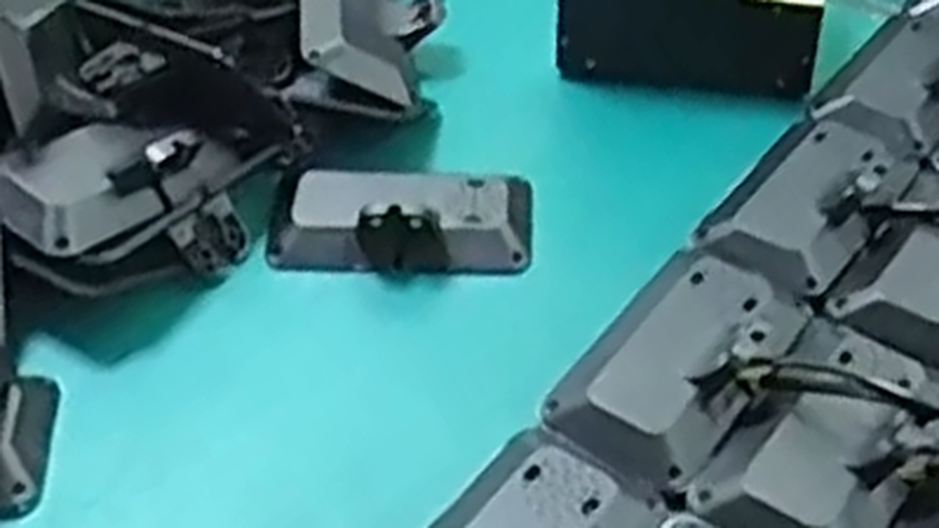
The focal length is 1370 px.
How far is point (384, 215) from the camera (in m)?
0.818
